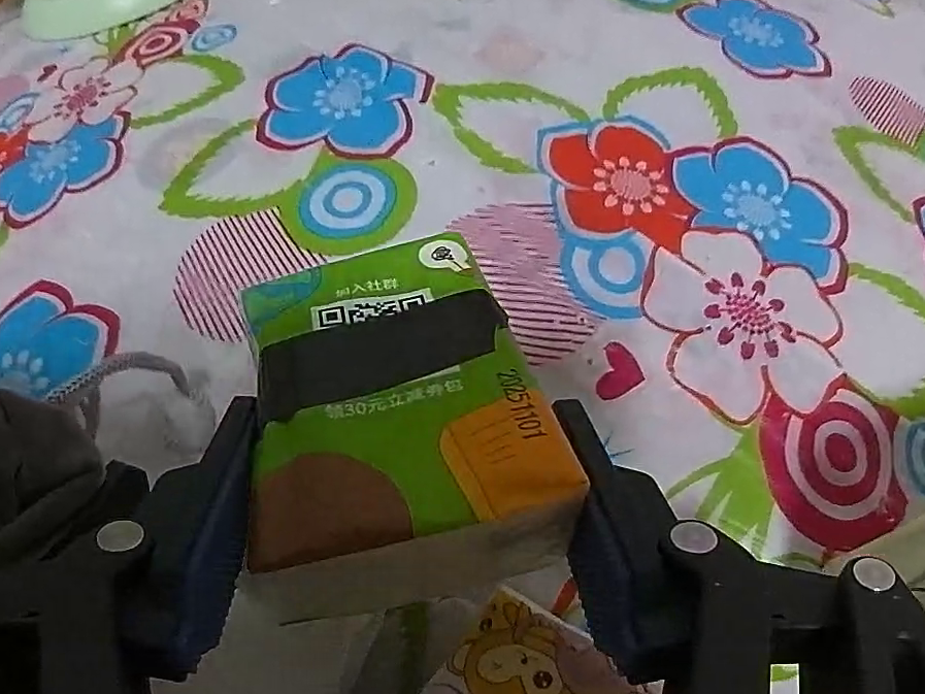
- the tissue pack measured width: 4.7 cm
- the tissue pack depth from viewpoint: 9.6 cm
